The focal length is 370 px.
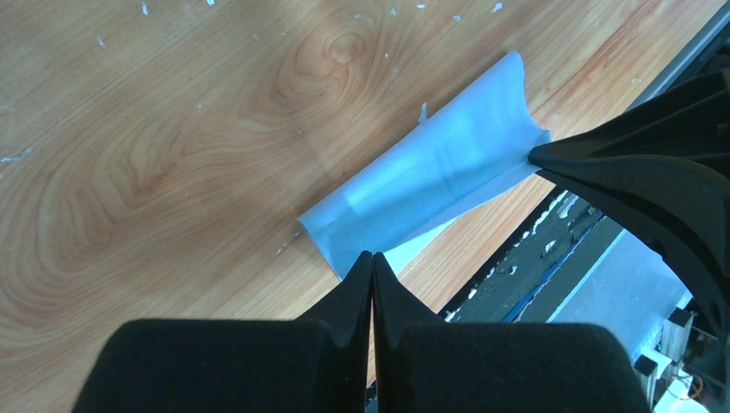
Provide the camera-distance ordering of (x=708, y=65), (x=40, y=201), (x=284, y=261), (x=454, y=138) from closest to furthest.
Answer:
(x=40, y=201), (x=284, y=261), (x=454, y=138), (x=708, y=65)

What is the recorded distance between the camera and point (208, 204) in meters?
0.13

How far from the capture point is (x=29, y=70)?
9.4cm

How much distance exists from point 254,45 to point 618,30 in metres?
0.24

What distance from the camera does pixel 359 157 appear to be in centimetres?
16.1

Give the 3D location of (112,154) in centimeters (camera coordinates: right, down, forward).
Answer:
(-7.8, -1.7, 11.0)

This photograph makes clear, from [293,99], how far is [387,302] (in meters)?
0.08

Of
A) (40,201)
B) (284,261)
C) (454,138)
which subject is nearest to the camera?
(40,201)

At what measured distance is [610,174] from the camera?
0.458 ft

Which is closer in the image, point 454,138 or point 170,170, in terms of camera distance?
point 170,170

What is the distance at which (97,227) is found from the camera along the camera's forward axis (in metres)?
0.12

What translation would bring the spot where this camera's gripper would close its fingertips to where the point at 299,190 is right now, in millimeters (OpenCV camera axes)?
(-29, -26, 1)

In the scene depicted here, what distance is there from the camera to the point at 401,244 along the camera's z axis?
19.0 centimetres

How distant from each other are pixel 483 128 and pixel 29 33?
17.2 centimetres

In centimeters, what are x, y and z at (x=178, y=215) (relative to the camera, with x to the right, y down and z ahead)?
(-6.7, 0.2, 12.8)

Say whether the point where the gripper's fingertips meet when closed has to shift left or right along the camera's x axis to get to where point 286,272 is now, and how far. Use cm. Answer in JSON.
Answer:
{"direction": "left", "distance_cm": 3.6}

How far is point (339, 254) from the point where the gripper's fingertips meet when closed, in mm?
25

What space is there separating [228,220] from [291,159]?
0.03 m

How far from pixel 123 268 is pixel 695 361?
0.88m

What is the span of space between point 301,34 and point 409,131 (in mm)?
64

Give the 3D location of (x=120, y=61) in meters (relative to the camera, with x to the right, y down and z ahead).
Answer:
(-0.071, -0.042, 0.104)

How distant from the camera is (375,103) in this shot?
0.510ft

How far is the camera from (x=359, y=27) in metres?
0.14

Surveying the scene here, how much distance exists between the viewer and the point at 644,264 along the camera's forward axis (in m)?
0.44

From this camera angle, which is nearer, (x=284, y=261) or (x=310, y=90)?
(x=310, y=90)

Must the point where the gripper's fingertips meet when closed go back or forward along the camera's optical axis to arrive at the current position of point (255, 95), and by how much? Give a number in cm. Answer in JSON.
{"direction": "back", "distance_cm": 2.2}

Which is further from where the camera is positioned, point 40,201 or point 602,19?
point 602,19
